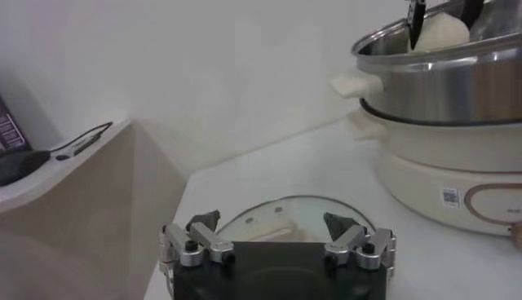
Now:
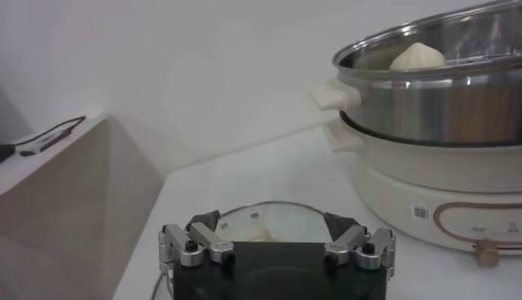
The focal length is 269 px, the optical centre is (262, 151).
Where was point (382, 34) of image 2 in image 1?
[400, 23]
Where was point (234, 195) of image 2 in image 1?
[257, 191]
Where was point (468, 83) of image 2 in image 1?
[495, 59]
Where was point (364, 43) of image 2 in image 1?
[382, 33]
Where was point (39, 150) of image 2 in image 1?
[73, 154]
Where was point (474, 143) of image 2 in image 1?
[503, 121]
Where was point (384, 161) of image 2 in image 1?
[408, 146]
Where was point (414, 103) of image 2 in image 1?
[438, 84]
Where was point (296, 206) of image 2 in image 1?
[319, 199]
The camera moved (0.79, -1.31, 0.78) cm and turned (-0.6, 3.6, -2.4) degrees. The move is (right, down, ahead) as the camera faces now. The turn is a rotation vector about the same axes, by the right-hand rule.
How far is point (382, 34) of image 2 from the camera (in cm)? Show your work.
Same point in image 1: (400, 23)
Lens distortion: small
With the camera's turn undone = (400, 23) rotated by (0.6, -3.6, 2.4) degrees = (385, 29)
Parallax in y = 29 - 34 = -5 px, too small to triangulate
Depth ≈ 41.2 cm
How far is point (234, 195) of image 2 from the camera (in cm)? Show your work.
Same point in image 1: (257, 191)
Lens distortion: small
With the camera's turn undone = (257, 191) rotated by (0.6, -3.6, 2.4) degrees = (238, 188)
Parallax in y = 188 - 195 = -7 px, too small to triangulate
Depth ≈ 54.1 cm
